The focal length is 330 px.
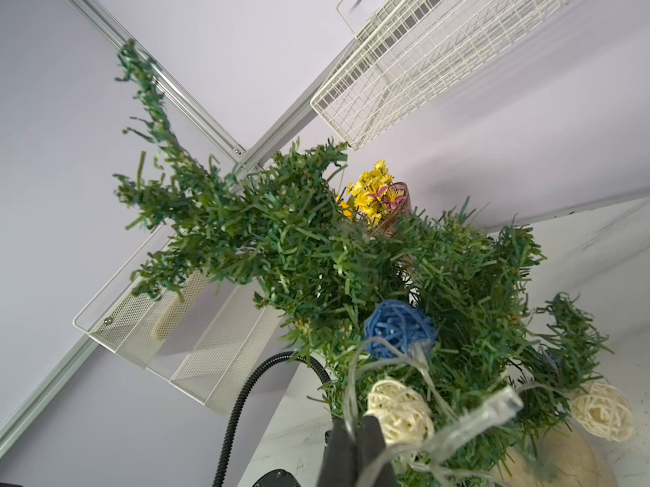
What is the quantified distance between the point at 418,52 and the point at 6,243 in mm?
746

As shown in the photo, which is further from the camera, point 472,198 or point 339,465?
point 472,198

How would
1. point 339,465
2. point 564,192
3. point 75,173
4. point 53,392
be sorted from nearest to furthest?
point 339,465 → point 564,192 → point 53,392 → point 75,173

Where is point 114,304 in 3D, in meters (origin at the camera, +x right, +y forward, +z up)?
(-0.403, 0.679, -0.111)

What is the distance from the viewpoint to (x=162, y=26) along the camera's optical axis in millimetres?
700

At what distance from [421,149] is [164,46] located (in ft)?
1.91

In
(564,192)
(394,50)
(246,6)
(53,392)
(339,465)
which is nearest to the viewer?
(339,465)

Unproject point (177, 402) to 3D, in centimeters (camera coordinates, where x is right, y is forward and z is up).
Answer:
(-30.1, 71.1, -30.7)

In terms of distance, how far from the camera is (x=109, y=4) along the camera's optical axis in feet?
2.42

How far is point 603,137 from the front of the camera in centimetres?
42.9

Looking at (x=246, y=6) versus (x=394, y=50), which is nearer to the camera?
(x=394, y=50)

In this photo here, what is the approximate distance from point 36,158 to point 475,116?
2.591 feet

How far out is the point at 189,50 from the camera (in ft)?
2.33

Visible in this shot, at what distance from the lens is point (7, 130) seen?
0.65 m

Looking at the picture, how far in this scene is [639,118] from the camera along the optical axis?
393 millimetres

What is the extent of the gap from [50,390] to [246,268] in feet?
2.10

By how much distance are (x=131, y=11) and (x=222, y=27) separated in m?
0.24

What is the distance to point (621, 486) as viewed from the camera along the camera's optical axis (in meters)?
0.28

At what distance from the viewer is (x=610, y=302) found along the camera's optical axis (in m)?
0.38

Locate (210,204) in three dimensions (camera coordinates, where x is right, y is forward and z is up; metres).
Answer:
(-0.059, 0.180, 0.019)

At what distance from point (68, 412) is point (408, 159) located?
74.7 cm

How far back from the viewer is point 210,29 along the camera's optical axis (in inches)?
25.23
